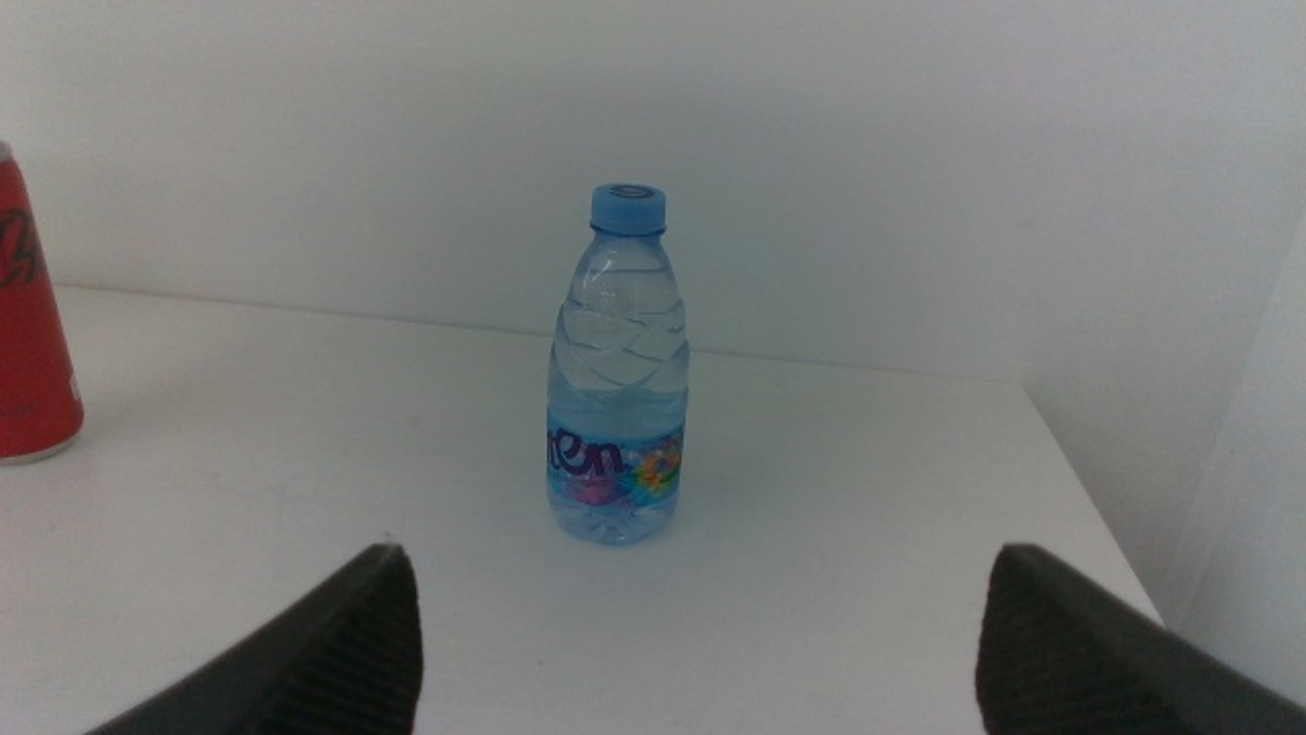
Find the true width of the blue cap. Give it in centimetres.
3.0 cm
need width of the bottle seen at [619, 358]
Give it in centimetres.
6.2 cm
The bottle seen at [619, 358], length end to end in centimetres?
16.6 cm
